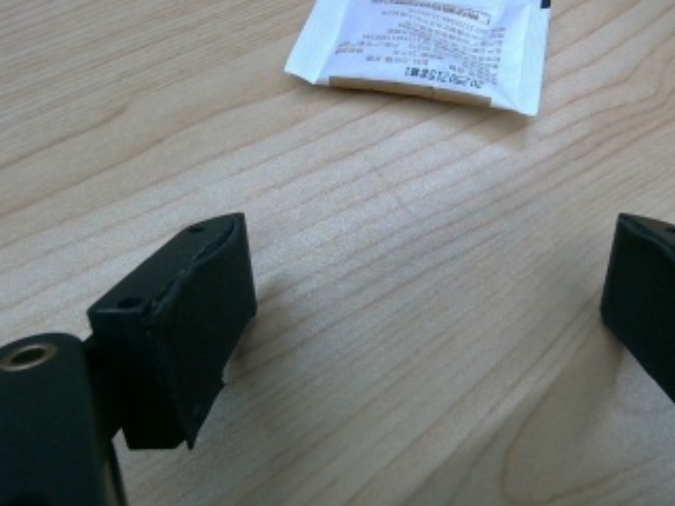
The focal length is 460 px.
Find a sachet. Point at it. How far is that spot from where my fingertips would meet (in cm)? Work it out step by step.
Where the fingertips would meet: pixel (419, 233), depth ≈ 10.8 cm
Sachet: pixel (427, 49), depth ≈ 12.5 cm
Forward = object depth − fingertip depth = 12.5 − 10.8 = 1.7 cm
Right of the fingertips ≈ 0.3 cm
Down from the fingertips ≈ -5.1 cm
Straight-line distance = √(forward² + right² + down²) = √(1.7² + 0.3² + (-5.1)²) = 5.4 cm
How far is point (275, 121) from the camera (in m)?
0.124
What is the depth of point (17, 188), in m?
0.114
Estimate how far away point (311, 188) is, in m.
0.116
